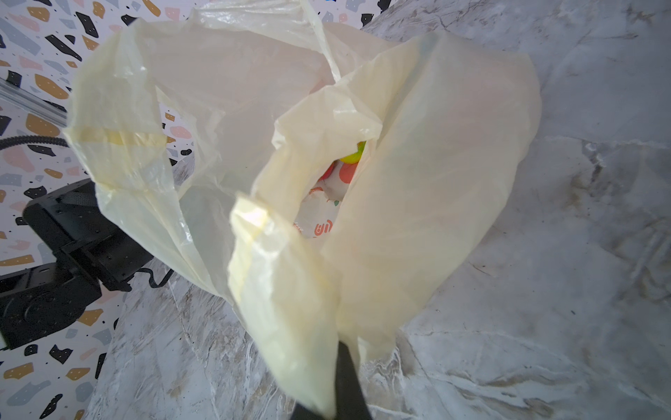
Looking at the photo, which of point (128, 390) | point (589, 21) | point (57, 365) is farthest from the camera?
point (57, 365)

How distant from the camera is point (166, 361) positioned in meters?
0.445

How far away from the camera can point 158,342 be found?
0.485 m

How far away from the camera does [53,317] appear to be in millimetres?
259

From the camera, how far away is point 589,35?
0.809 feet

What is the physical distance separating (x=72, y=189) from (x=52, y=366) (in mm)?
622

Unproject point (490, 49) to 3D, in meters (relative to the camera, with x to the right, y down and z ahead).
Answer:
(0.208, -0.193, 0.304)

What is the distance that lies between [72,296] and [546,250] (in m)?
0.485

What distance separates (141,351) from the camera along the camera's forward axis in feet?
1.665

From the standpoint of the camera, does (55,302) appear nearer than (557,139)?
No

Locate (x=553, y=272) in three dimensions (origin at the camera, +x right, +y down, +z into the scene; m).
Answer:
(0.185, 0.049, 0.195)

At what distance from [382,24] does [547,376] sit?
1.755 ft

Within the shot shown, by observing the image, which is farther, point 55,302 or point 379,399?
point 55,302

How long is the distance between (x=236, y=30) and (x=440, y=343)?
1.009ft

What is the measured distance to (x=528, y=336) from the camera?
0.619ft

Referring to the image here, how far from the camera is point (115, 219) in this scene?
0.537 feet

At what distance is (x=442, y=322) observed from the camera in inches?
8.82

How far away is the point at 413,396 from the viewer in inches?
8.48

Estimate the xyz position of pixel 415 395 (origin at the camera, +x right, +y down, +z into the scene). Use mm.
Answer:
(78, 160, 215)

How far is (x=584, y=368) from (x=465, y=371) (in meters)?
0.078

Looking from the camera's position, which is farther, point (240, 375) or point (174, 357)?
point (174, 357)

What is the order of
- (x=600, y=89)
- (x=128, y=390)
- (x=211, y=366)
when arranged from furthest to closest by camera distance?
(x=128, y=390) > (x=211, y=366) > (x=600, y=89)

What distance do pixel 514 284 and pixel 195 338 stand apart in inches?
19.07
